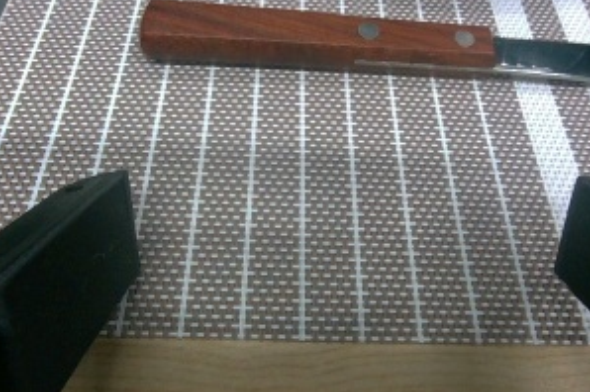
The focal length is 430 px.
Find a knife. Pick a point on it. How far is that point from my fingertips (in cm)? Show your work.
Where the fingertips would meet: at (343, 203), depth ≈ 11.4 cm
Knife: at (195, 32), depth ≈ 11.7 cm
Ahead = object depth − fingertip depth = 11.7 − 11.4 = 0.3 cm
Right of the fingertips ≈ -4.0 cm
Down from the fingertips ≈ -4.6 cm
Straight-line distance = √(ahead² + right² + down²) = √(0.3² + (-4.0)² + (-4.6)²) = 6.1 cm
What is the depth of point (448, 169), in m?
0.112
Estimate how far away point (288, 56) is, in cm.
12.1
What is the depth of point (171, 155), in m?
0.109
